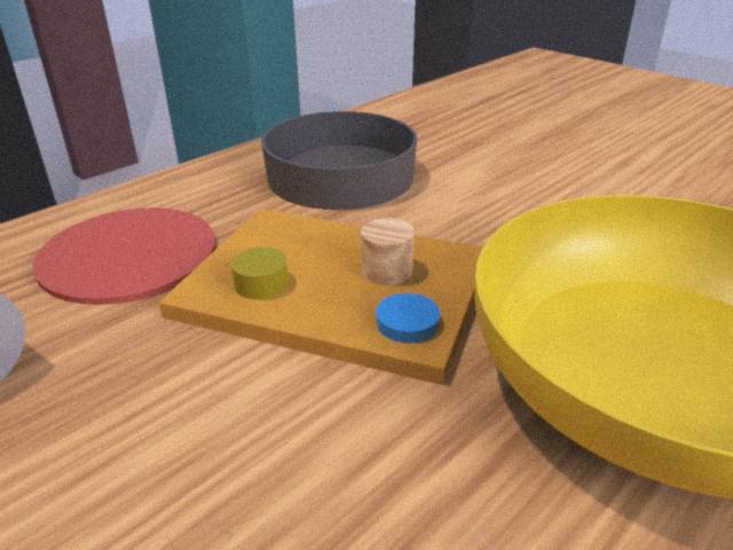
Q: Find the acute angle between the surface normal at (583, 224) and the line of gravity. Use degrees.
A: approx. 75°
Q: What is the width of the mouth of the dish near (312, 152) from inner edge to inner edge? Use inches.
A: approx. 4.1 in
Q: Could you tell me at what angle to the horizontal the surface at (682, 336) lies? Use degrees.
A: approx. 0°
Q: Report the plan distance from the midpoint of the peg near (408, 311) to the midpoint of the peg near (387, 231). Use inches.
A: approx. 1.8 in
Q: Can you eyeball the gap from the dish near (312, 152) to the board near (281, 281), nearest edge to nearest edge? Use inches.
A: approx. 1.1 in
